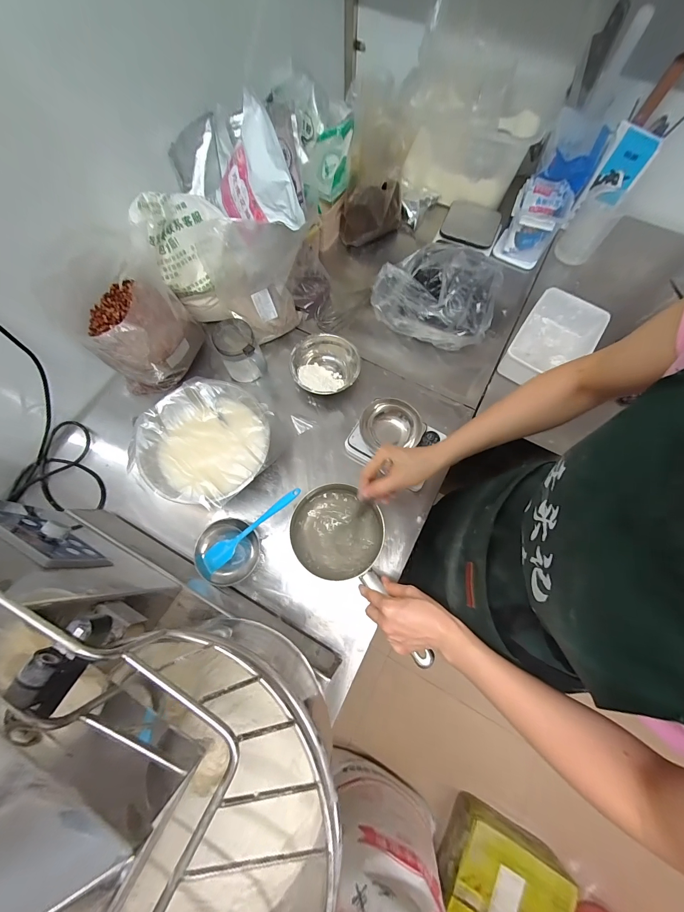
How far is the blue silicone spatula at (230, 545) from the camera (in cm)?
56.3
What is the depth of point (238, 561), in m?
0.543
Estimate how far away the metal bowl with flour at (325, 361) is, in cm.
69.9
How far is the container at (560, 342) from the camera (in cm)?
70.0
